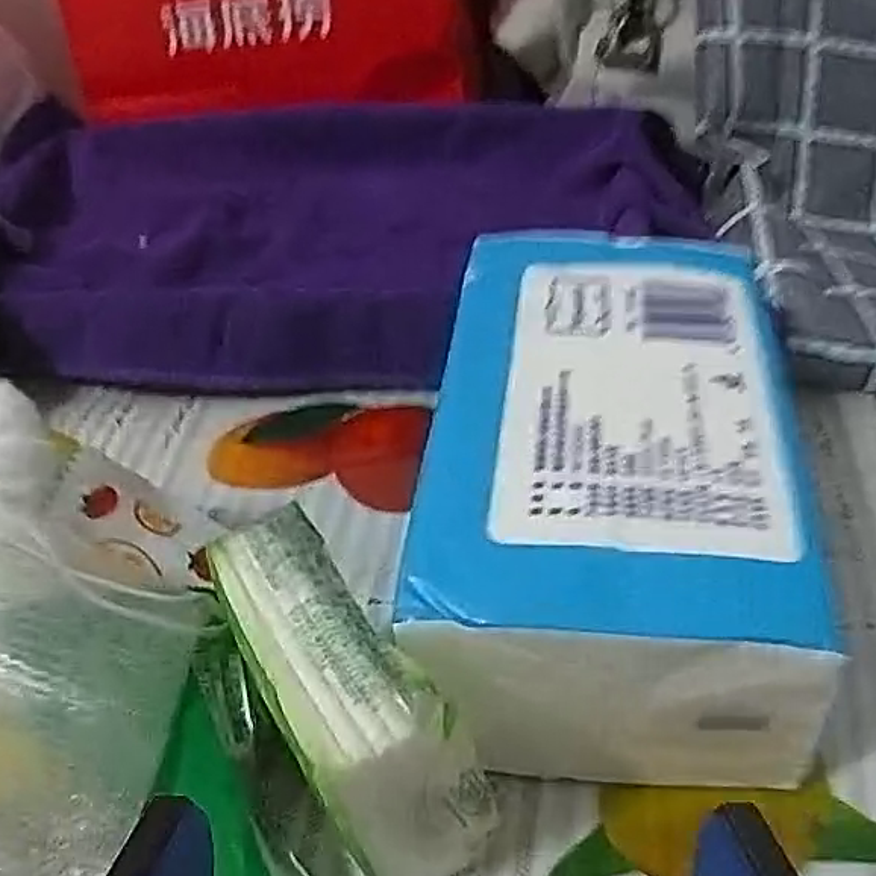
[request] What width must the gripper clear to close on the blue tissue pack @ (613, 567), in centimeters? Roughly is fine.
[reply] Best guess: 9 centimeters.
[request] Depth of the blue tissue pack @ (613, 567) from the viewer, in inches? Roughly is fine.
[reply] I'd estimate 7 inches.
